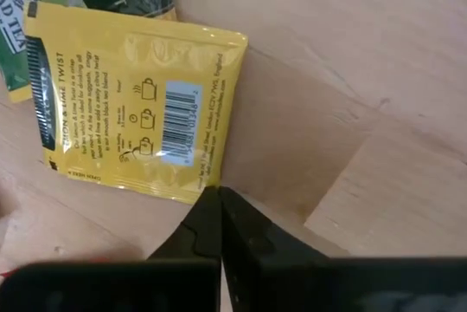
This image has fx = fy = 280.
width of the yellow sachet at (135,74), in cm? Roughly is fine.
7 centimetres
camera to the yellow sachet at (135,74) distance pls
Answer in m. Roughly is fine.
0.10 metres
